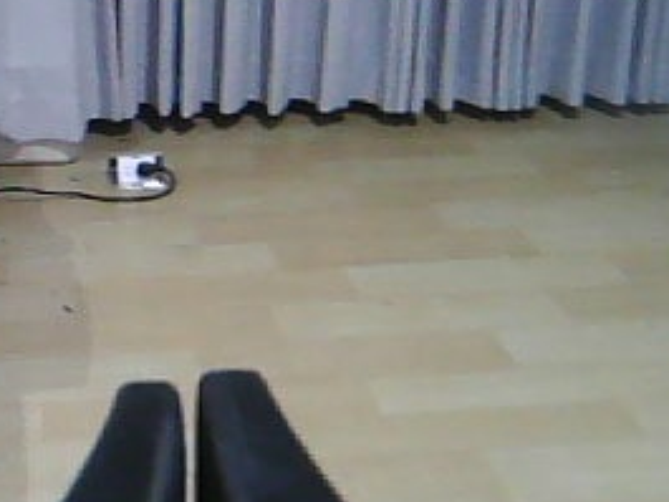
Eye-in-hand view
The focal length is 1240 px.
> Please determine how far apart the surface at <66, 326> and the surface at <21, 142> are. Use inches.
27.2 inches
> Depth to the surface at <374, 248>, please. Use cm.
234.9 centimetres
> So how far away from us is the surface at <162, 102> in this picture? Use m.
2.785 metres
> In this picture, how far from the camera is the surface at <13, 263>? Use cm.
220.4 centimetres
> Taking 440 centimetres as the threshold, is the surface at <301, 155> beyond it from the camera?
No
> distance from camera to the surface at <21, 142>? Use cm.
256.3 centimetres
